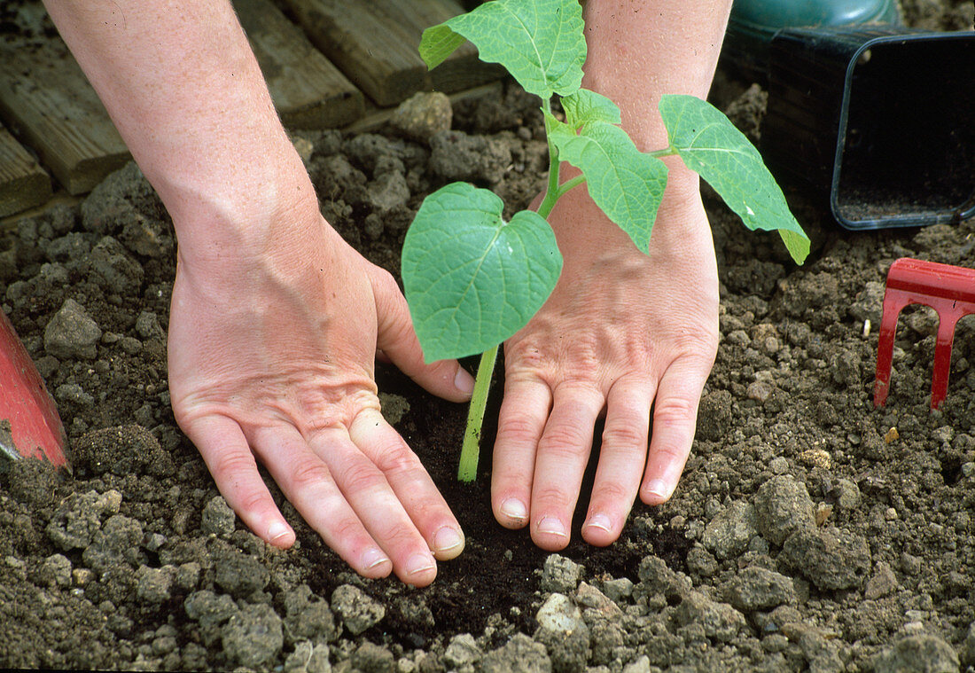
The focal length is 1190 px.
Teleop here, how wide is the heart-shaped leaf near (x=475, y=270) so I can set the jaws? (in inches) Reply in plain English. roughly 2.8 inches
Teleop here, how wide is the pebble near (x=829, y=557) so I can set the jaws? (in inches) Reply in plain English. roughly 1.2 inches
Whats the length of the pebble near (x=829, y=557)
(in inches) Reply in plain English. It's 1.7 inches long.
I'm trying to figure out if the green stalk near (x=493, y=354) or the heart-shaped leaf near (x=475, y=270) is closer to the camera. Which? Reply in plain English. The heart-shaped leaf, it seems.
Check the length of the small stone in soil near (x=917, y=656). (in inches) Reply in plain English. That's around 1.4 inches.
